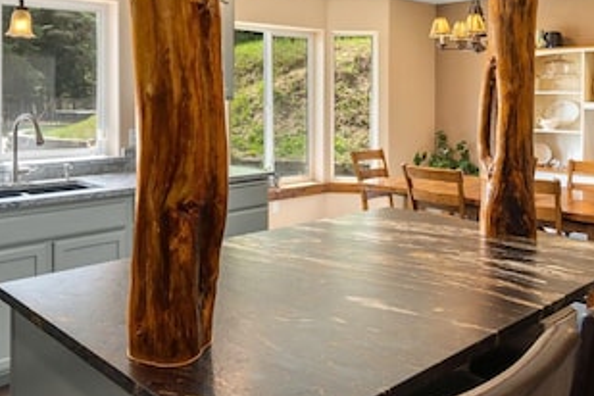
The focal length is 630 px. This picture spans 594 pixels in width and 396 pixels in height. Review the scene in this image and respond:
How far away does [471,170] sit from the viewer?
20.0 ft

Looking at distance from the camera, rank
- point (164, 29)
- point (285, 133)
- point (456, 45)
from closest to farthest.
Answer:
1. point (164, 29)
2. point (456, 45)
3. point (285, 133)

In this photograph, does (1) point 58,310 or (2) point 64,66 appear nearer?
(1) point 58,310

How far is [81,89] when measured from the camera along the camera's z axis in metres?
3.95

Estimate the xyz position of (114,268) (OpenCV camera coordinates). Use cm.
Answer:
(-55, 21, 189)

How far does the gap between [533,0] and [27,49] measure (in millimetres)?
2811

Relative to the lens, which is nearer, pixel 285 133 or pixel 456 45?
pixel 456 45

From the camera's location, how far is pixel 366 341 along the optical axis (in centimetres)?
139

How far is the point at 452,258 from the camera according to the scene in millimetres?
2100

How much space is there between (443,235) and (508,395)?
1.54m

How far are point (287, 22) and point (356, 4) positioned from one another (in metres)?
0.77

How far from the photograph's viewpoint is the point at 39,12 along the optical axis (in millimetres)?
3675

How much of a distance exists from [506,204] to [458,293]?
2.66 ft

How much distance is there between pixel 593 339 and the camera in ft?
4.09

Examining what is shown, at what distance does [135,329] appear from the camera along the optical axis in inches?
48.8

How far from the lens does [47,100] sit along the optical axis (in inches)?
148

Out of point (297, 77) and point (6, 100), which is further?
point (297, 77)

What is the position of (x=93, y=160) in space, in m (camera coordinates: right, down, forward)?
(-1.29, -0.24, 3.89)

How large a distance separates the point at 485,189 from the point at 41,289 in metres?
1.64

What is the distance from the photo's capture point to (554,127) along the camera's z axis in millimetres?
5635

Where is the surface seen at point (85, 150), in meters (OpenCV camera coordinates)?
(-1.38, -0.31, 3.99)

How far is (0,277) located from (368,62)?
13.4ft

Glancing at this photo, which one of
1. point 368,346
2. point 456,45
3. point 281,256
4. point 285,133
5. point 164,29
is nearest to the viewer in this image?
point 164,29
